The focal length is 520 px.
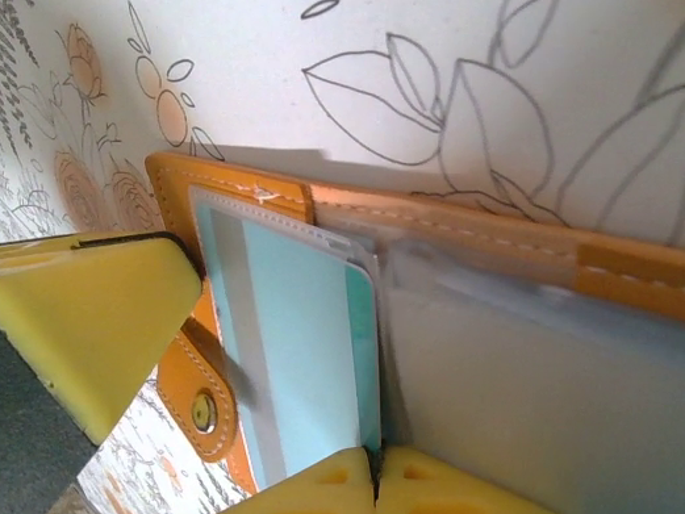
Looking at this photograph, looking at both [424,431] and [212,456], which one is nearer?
[424,431]

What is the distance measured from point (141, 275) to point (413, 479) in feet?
0.21

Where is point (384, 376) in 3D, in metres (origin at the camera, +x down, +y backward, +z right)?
(0.020, -0.086, 0.007)

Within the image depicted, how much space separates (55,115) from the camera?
0.525ft

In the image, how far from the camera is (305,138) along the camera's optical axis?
8.5 cm

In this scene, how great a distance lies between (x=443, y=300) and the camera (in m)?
0.07

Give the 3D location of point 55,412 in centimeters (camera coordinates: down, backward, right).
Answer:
(2.7, -8.9, -4.9)

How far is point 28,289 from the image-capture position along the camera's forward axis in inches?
3.38

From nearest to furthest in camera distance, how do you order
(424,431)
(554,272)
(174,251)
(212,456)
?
(554,272), (424,431), (174,251), (212,456)

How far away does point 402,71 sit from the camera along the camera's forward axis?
2.65 inches

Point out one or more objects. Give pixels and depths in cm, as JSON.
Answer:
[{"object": "teal card", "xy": [304, 346], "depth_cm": 9.8}]

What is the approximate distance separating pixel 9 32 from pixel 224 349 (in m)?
0.12

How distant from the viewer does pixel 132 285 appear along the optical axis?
10.2 cm

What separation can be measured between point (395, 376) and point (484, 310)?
23 millimetres

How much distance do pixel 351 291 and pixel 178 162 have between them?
0.05m

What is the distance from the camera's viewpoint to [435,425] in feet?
0.26

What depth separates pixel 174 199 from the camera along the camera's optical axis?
11.9 centimetres

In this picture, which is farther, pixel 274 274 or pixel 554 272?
pixel 274 274
